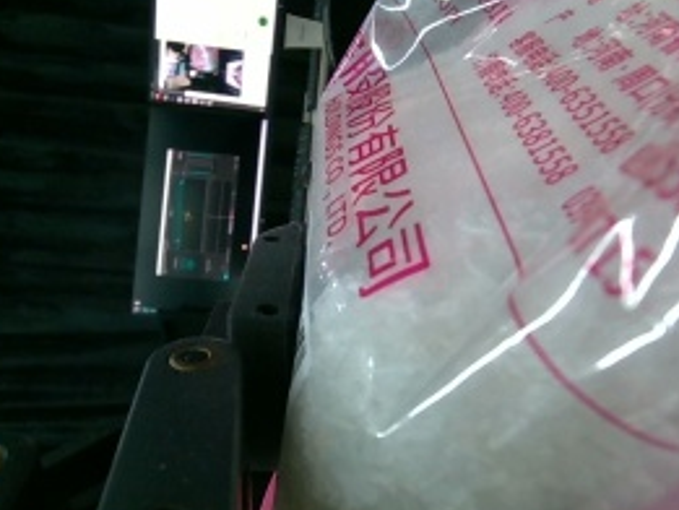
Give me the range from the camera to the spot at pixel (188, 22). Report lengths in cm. Looks like 180.4 cm.
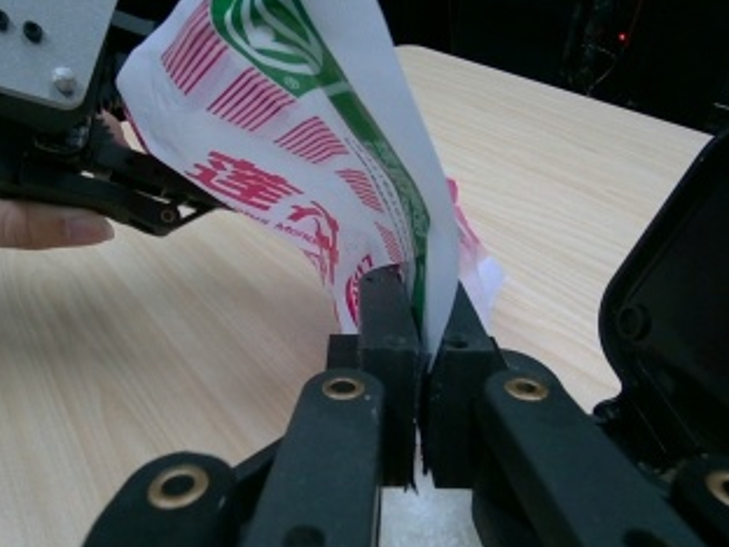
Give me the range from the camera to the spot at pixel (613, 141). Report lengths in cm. Looks like 46.0 cm.
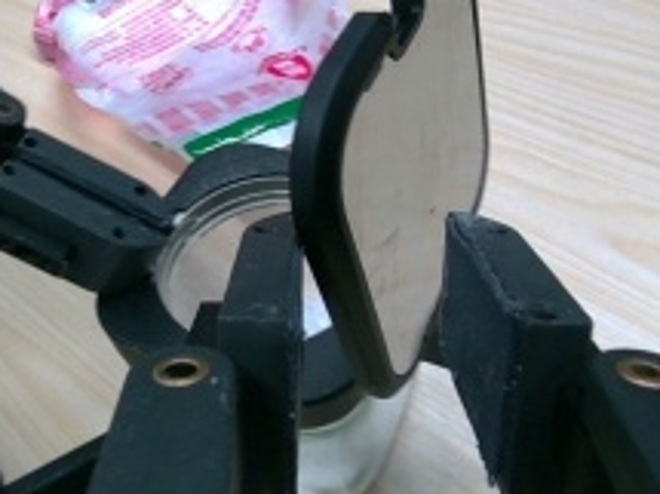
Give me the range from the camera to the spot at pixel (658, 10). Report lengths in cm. Looks like 36.3 cm.
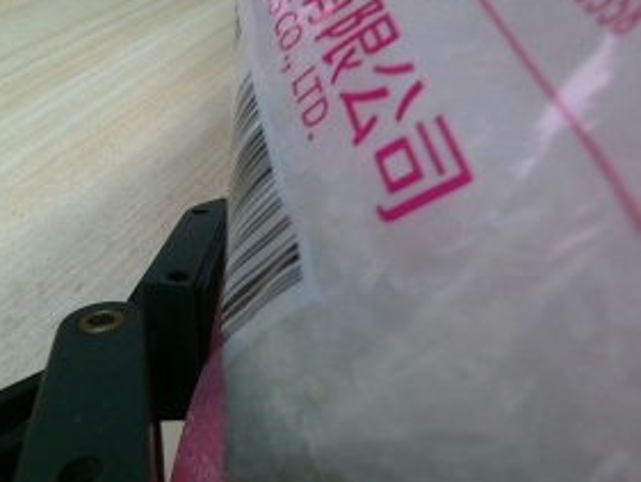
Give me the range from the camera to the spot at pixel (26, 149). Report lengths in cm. Looks like 14.2 cm.
